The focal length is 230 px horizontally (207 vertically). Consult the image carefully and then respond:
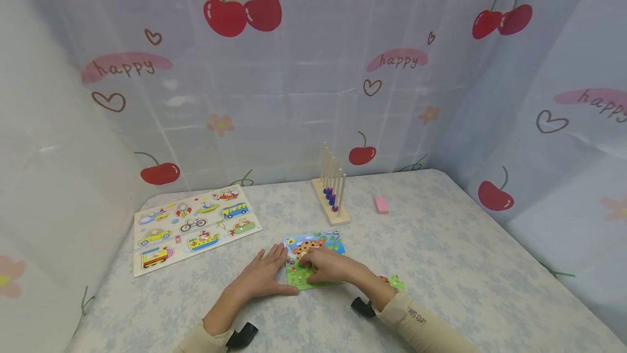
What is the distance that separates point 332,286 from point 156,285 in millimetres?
380

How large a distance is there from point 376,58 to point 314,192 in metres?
0.438

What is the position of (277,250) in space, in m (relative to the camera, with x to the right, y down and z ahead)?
(-0.083, 0.200, 0.567)

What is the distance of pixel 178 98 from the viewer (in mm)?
555

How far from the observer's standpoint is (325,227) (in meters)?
0.632

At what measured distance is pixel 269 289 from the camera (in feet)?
1.531

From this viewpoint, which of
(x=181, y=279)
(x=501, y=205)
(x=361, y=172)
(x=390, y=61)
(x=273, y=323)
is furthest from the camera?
(x=361, y=172)

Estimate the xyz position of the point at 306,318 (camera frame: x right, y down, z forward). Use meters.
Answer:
(-0.010, 0.309, 0.458)

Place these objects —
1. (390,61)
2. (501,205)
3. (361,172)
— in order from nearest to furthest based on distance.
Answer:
1. (390,61)
2. (501,205)
3. (361,172)

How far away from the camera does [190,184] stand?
739mm

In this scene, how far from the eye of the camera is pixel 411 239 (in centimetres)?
61.0

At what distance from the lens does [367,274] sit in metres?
0.427

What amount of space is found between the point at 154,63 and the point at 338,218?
58.7 centimetres

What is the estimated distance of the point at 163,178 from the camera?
694mm

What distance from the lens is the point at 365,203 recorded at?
715mm

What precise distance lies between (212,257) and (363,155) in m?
0.553

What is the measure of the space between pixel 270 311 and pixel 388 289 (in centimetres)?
23.7

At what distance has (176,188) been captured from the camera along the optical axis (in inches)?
28.87

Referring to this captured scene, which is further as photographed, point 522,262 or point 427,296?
point 522,262

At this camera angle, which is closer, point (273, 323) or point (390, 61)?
point (273, 323)

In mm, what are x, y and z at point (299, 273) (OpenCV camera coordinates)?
(-26, 243, 527)

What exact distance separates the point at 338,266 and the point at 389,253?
7.67 inches

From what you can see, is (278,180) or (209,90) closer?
(209,90)
